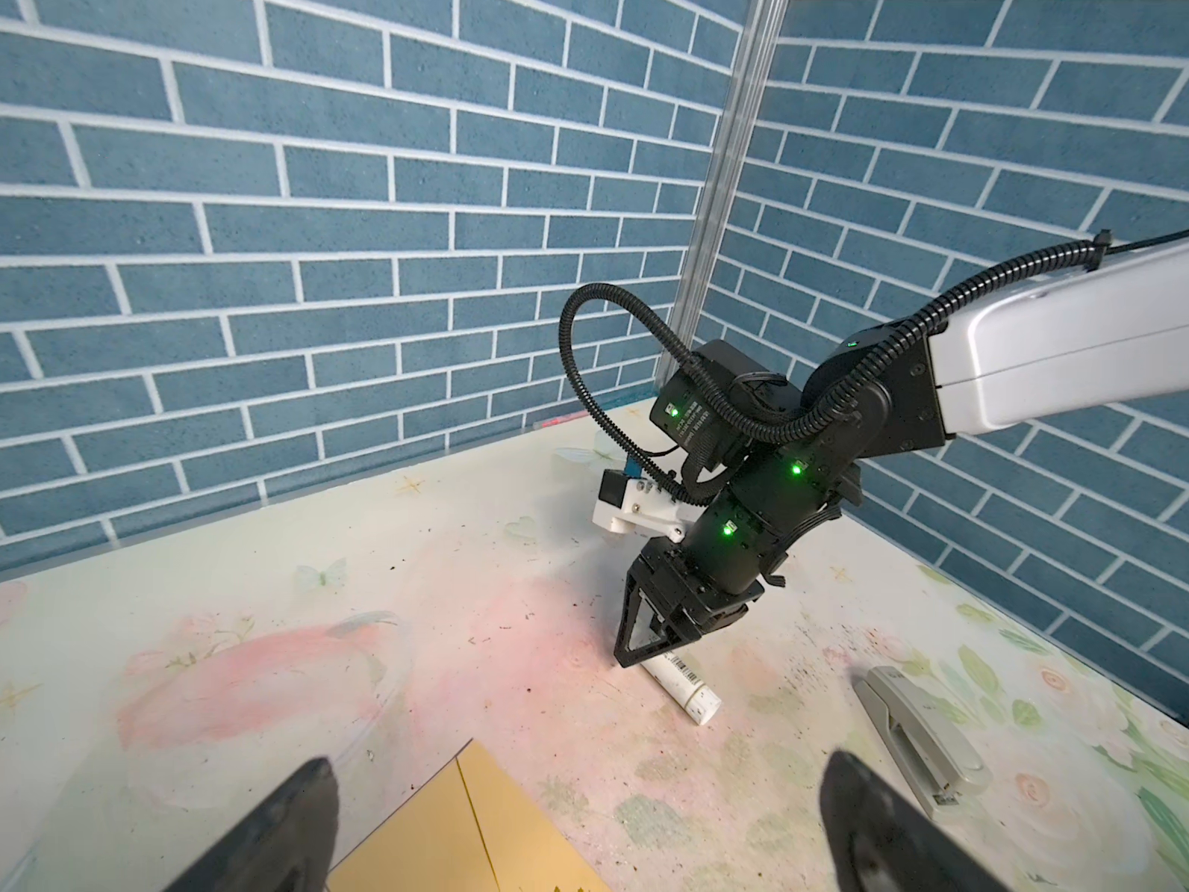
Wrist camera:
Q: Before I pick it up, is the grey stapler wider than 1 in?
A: Yes
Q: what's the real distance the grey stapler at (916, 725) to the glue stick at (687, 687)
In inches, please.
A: About 6.9 in
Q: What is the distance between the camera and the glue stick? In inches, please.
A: About 15.8 in
